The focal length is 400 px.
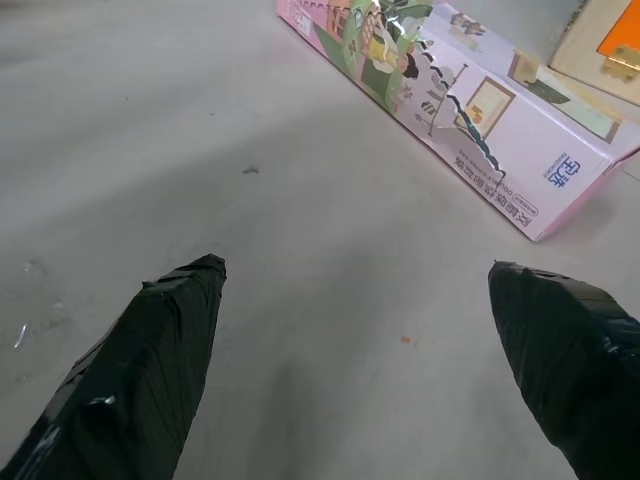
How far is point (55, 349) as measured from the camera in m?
0.128

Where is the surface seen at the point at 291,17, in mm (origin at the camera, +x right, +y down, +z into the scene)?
(-17, -156, 275)

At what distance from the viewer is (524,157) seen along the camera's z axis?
0.615ft

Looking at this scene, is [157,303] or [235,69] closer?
[157,303]

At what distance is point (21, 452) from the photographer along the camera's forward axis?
53 mm

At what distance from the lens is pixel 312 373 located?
134mm

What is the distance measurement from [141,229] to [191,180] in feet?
0.113

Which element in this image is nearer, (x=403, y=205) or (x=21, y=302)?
(x=21, y=302)

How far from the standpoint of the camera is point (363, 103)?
0.244 metres

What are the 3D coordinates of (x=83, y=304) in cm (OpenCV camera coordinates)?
(-8.2, 2.3, 13.8)

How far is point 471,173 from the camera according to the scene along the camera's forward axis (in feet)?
0.697

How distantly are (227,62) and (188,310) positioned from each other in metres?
0.213

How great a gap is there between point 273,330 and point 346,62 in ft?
0.611

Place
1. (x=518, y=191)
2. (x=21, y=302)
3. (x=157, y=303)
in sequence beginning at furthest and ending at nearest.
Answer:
(x=518, y=191) > (x=21, y=302) > (x=157, y=303)

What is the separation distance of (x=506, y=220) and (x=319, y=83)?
0.455 ft

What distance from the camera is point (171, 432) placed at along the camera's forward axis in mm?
70

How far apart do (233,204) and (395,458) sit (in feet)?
0.386

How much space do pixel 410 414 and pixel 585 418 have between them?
70mm

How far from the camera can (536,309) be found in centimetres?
8.0

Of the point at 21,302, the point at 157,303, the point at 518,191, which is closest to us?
the point at 157,303

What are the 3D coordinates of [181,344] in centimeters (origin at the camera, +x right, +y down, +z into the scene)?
(-2.5, 2.0, 7.3)

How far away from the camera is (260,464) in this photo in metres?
0.113

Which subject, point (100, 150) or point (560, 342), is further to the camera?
point (100, 150)
